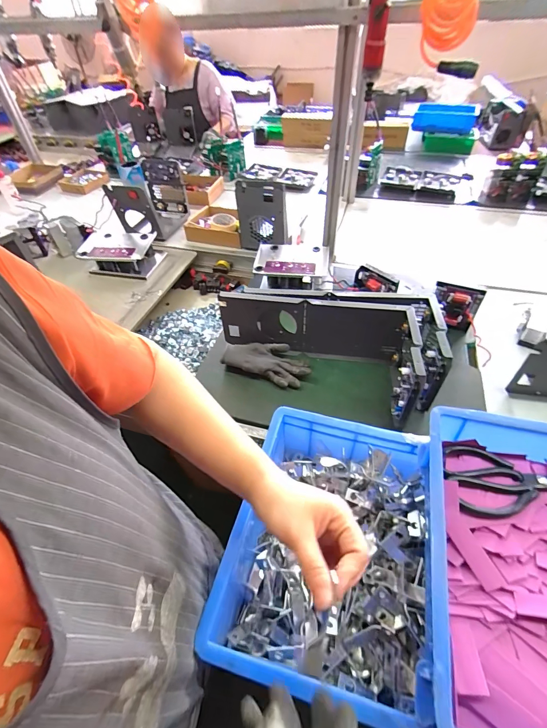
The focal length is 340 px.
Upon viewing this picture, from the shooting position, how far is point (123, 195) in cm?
104.4

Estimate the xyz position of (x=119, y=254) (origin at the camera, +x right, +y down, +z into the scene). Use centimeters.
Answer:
(-46.0, -33.0, 102.5)

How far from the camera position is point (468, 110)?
1.738 m

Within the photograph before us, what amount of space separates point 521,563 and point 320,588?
0.721 feet

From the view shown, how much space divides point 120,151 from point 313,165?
92.8cm

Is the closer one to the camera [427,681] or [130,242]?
[427,681]

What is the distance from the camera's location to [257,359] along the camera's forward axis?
734 millimetres

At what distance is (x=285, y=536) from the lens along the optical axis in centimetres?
28.6

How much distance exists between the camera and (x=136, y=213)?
1182mm

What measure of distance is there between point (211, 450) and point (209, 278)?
86.4 centimetres

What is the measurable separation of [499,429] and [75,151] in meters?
2.577

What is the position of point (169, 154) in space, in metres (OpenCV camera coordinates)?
(-0.564, -1.143, 1.861)

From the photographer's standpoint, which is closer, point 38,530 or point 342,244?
point 38,530

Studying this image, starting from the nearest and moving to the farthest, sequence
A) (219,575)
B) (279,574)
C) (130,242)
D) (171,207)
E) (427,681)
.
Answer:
(427,681), (219,575), (279,574), (130,242), (171,207)

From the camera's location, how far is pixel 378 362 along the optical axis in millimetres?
752

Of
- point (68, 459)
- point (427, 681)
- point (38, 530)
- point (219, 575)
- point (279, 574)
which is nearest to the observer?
point (38, 530)

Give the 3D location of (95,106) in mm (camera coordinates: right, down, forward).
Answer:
(-1053, -1523, 2024)

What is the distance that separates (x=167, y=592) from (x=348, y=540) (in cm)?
15.9

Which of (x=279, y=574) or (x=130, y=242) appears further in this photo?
(x=130, y=242)

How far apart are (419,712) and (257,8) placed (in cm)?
110.9

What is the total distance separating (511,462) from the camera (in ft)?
1.343

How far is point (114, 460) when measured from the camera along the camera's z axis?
25.1 cm

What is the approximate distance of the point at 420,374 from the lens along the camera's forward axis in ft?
1.766
